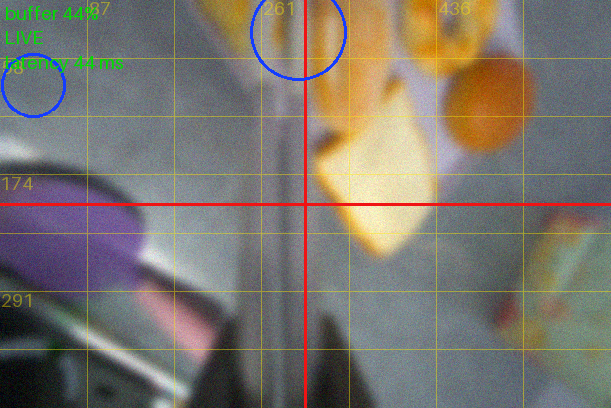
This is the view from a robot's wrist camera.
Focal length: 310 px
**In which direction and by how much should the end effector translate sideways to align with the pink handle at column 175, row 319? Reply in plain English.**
Looks like 7.1cm to the left.

